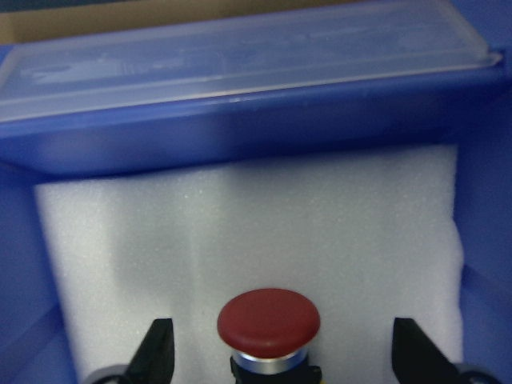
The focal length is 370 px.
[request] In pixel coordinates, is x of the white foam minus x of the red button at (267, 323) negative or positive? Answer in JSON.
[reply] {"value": "positive"}
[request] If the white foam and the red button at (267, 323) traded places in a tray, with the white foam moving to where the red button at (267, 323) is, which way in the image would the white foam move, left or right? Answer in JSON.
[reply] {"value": "left"}
